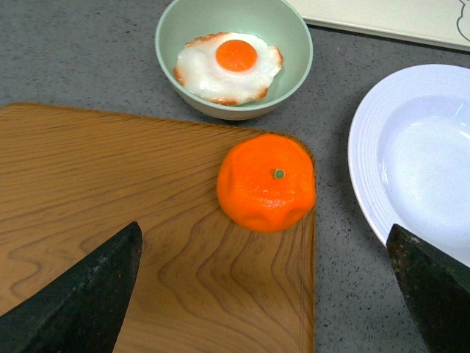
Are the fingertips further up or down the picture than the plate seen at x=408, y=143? down
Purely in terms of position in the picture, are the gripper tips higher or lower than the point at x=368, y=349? higher
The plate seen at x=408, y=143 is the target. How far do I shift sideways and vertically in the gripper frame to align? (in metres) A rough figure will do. right by 0.16 m, then down by 0.04 m
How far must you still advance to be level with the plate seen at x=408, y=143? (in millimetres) about 185 mm
